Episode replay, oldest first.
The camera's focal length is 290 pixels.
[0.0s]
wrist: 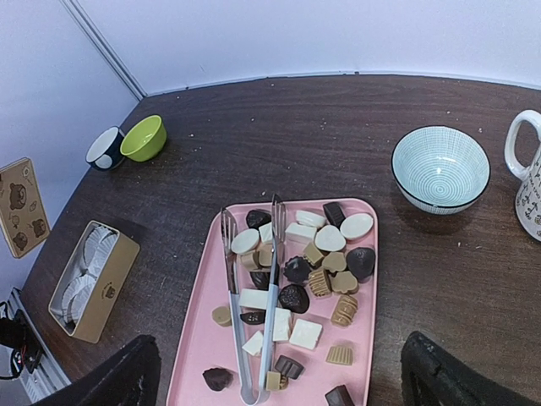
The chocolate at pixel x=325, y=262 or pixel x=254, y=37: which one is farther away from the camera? Pixel x=254, y=37.
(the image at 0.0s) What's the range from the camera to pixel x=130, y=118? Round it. About 76 cm.
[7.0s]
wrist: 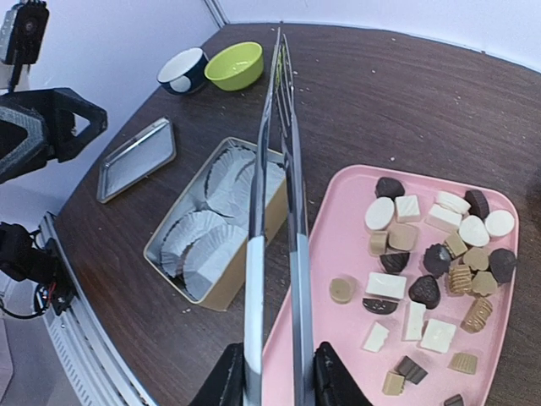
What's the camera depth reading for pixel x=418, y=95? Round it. About 36 cm.
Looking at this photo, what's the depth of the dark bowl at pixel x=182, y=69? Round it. About 51 cm.
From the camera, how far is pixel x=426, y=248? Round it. About 24 cm.
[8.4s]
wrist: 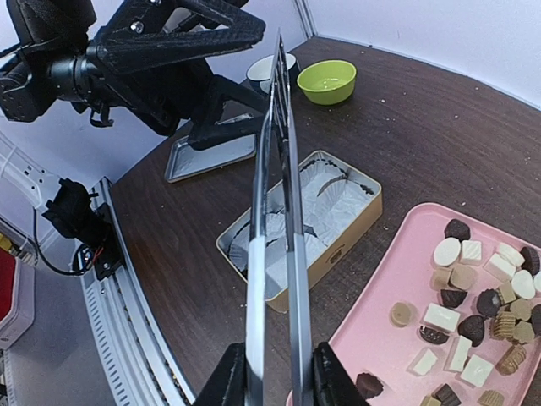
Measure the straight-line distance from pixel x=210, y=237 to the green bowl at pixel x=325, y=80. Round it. About 38 cm.
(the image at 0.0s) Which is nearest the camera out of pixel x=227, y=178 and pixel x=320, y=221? Pixel x=320, y=221.
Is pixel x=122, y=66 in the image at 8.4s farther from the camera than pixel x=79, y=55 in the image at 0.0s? No.
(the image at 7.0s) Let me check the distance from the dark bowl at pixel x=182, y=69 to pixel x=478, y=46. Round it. About 57 cm.
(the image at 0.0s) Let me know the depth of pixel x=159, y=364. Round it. About 9 cm.
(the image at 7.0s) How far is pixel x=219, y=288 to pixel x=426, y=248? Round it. About 21 cm.
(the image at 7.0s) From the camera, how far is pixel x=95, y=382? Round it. About 31 cm.
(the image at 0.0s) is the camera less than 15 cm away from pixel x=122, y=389 Yes.
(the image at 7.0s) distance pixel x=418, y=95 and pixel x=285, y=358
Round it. About 38 cm.
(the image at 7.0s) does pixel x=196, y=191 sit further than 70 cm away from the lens No.
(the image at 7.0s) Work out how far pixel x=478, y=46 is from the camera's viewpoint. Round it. About 38 cm.
